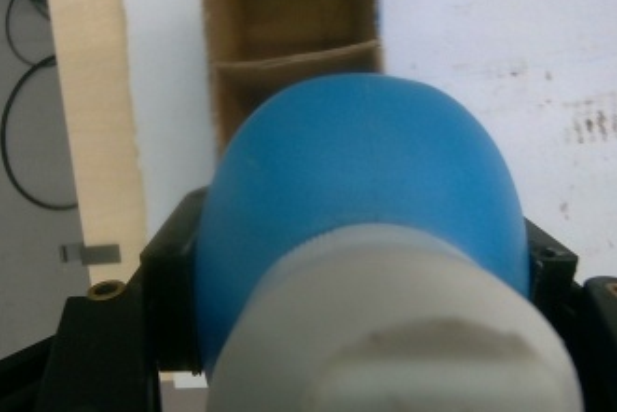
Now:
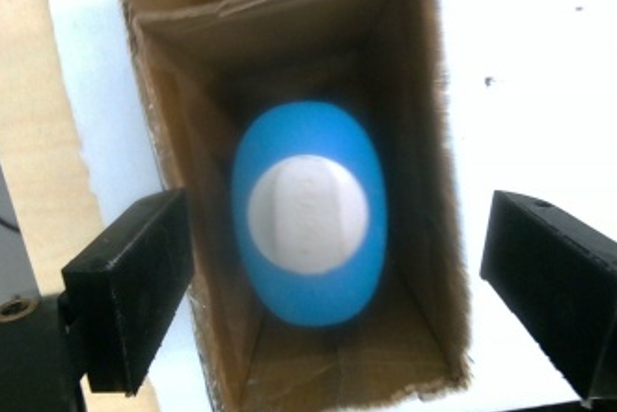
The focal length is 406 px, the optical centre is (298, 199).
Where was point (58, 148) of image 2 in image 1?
[116, 133]
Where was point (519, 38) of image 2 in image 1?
[470, 89]
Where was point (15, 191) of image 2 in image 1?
[78, 162]
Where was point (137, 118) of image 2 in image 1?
[180, 117]
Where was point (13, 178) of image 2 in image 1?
[78, 152]
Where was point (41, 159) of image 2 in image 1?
[102, 140]
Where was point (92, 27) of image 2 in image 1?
[155, 45]
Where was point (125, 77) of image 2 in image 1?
[176, 85]
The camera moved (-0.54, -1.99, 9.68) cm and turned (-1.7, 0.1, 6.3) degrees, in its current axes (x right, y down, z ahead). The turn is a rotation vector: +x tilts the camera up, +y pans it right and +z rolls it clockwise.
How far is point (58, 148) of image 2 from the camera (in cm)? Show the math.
In image 1: (116, 133)
Lens distortion: small
Without the rotation = (116, 133) rotated by (1.7, -0.1, -6.3) degrees = (107, 141)
Shift in x = 107 - 58 = 49 px
Pixels from centre = 107 - 298 = -191 px
Depth = (focal length × move right - pixels from centre × move ahead) / shift = (406 × (-0.54) - (-191) × 9.68) / 49 = (-219.24 - (-1848.88)) / 49 = 1629.64 / 49 = 33.3 cm
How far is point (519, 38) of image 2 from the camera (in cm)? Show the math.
In image 1: (470, 89)
Lens distortion: small
Without the rotation = (470, 89) rotated by (1.7, -0.1, -6.3) degrees = (457, 58)
Shift in x = 457 - 519 = -62 px
Pixels from centre = 457 - 298 = 159 px
Depth = (focal length × move right - pixels from centre × move ahead) / shift = (406 × (-0.54) - 159 × 9.68) / (-62) = (-219.24 - 1539.12) / (-62) = -1758.36 / (-62) = 28.4 cm
